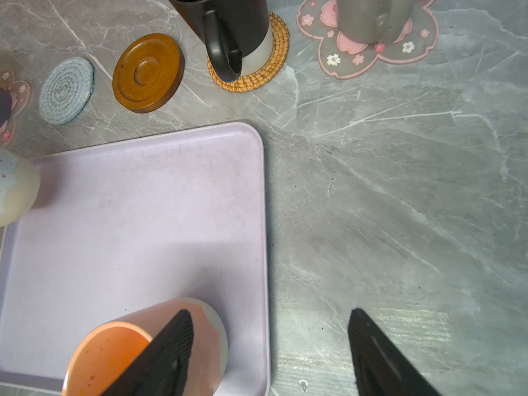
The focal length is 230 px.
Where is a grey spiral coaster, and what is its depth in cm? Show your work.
Pixel: (66, 91)
Edge pixels: (48, 122), (84, 59)
Span in the image = √((84 − 48)² + (122 − 59)²) = 73 px
Real span ≈ 10.7 cm
Distance = focal length × real span ÷ span in the image = 230 × 10.7 ÷ 73 = 33.7 cm
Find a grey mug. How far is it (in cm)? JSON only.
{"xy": [373, 9], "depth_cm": 21.2}
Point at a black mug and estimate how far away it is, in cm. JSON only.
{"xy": [225, 13], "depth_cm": 19.7}
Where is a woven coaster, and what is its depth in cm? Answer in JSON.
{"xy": [248, 82], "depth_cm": 27.9}
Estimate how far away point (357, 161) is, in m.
0.234
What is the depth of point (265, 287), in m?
0.223
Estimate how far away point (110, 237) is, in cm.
29.2
